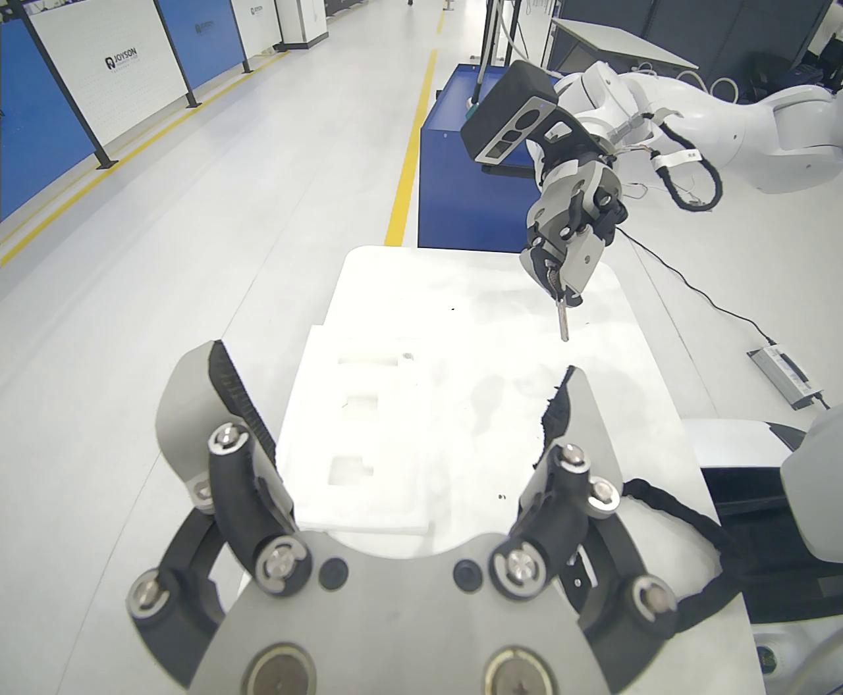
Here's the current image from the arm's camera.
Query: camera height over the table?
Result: Approximately 437 millimeters.
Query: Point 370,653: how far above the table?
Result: Approximately 369 millimeters.
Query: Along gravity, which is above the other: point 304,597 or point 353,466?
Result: Point 304,597.
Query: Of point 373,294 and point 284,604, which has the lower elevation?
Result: Point 373,294.
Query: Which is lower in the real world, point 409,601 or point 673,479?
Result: Point 673,479.
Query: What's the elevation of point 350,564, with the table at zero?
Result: Approximately 365 millimeters.
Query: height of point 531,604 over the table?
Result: Approximately 367 millimeters.
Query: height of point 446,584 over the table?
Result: Approximately 366 millimeters.
